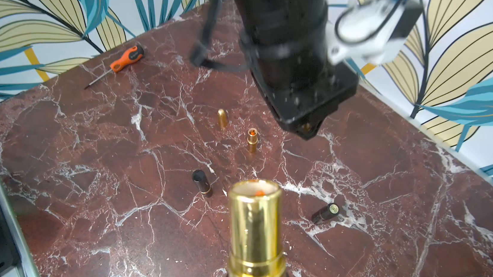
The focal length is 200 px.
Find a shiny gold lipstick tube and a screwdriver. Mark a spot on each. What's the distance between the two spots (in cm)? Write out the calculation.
Shiny gold lipstick tube: at (257, 264), depth ≈ 6.1 cm
Screwdriver: at (132, 56), depth ≈ 47.9 cm
Gap in the image plane ≈ 40.3 cm
Depth gap = 47.9 − 6.1 = 41.8 cm
Distance = √(gap in the image plane² + depth gap²) = √(40.3² + 41.8²) = 58.1 cm
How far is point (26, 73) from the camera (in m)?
0.489
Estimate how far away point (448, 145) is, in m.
0.455
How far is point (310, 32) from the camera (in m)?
0.138
